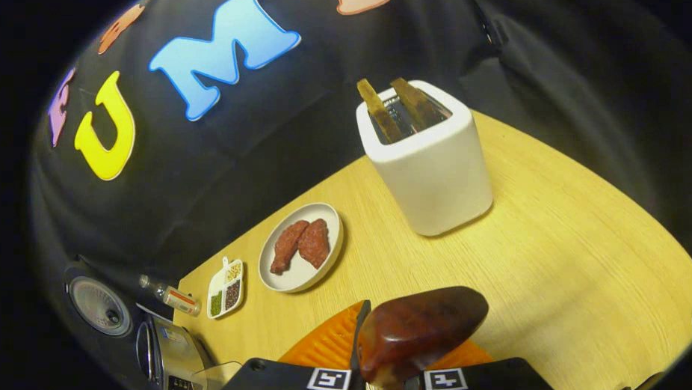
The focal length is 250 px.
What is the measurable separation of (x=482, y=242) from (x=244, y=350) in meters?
0.46

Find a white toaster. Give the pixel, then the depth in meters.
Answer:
(428, 162), 0.211 meters

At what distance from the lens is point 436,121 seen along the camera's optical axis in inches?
8.64

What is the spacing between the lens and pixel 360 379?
0.06m

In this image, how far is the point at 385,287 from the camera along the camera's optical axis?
0.28 meters

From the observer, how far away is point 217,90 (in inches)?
18.72

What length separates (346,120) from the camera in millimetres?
593

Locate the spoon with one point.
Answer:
[421, 331]

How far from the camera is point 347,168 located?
0.56m

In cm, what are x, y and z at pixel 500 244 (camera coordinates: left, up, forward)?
(-17.8, -6.5, 23.0)

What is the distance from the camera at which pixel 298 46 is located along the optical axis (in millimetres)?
470

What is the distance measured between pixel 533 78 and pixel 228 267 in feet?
3.23

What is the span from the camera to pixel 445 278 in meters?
0.24

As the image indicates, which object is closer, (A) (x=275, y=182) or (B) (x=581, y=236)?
(B) (x=581, y=236)

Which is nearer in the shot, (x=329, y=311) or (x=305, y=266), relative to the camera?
(x=329, y=311)

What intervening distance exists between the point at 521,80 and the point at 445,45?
0.25 m

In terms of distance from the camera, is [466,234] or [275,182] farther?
[275,182]

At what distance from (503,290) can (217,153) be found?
26.23 inches

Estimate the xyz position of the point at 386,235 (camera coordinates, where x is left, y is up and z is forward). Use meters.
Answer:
(-0.060, -0.068, 0.348)
